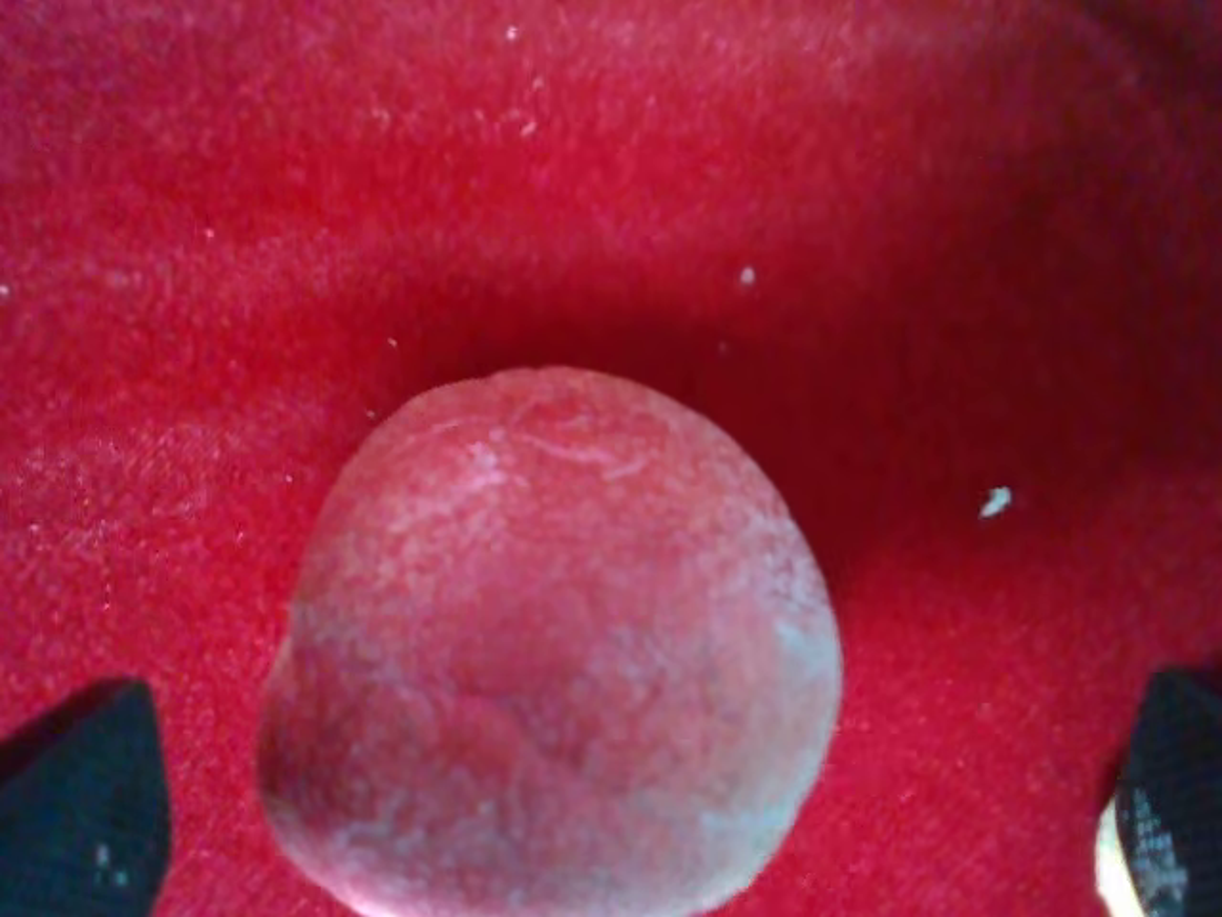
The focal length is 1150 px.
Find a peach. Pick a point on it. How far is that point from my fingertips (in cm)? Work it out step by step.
Where the fingertips would meet: pixel (653, 747), depth ≈ 12.4 cm
Peach: pixel (554, 688), depth ≈ 11.2 cm
Forward = object depth − fingertip depth = 11.2 − 12.4 = -1.2 cm
Right of the fingertips ≈ -1.0 cm
Down from the fingertips ≈ -0.9 cm
Straight-line distance = √(forward² + right² + down²) = √((-1.2)² + (-1.0)² + (-0.9)²) = 1.8 cm
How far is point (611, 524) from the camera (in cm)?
11.9
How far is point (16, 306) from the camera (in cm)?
16.1
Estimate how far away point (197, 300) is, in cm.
16.3
